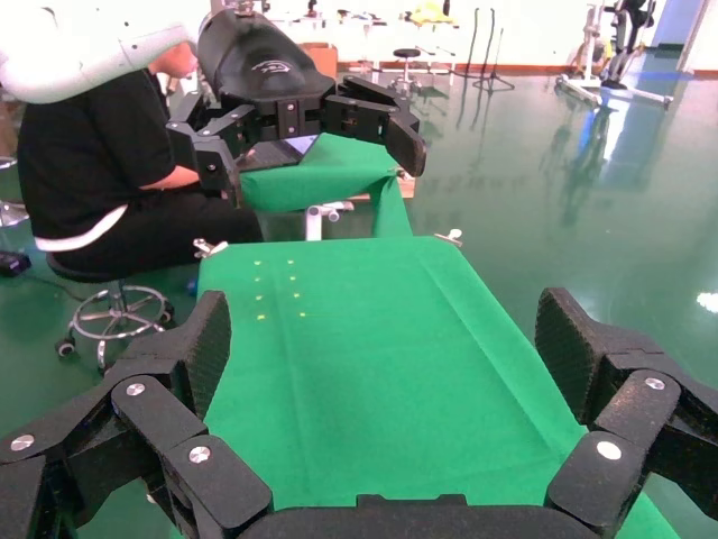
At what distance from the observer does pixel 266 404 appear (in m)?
0.704

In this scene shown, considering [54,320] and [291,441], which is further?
[54,320]

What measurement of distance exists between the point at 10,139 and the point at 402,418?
316.5cm

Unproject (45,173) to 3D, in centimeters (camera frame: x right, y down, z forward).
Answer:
(-71.7, -21.9, 110.4)

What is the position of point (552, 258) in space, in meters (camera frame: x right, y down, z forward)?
(0.819, -0.045, 2.078)

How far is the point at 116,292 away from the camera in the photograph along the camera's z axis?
1544 mm

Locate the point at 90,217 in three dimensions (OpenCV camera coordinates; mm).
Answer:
(-652, -127, 1176)

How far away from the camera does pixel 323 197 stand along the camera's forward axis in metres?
1.506

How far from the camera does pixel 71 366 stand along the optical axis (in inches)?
56.24

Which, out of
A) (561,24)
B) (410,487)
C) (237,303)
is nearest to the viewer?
(410,487)

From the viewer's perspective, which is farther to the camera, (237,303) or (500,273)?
(500,273)

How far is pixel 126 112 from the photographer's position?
1.092 metres

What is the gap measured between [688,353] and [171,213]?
1661mm

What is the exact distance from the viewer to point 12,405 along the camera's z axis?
1303 millimetres

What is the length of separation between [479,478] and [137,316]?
132.4cm

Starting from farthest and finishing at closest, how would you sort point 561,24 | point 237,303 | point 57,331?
point 561,24, point 57,331, point 237,303

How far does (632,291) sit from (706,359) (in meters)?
0.380

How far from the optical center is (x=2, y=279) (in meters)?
1.804

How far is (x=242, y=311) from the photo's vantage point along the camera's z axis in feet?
2.917

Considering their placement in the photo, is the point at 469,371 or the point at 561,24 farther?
the point at 561,24

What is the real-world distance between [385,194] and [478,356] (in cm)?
81.6

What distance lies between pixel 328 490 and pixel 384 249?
595mm

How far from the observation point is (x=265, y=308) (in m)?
0.900
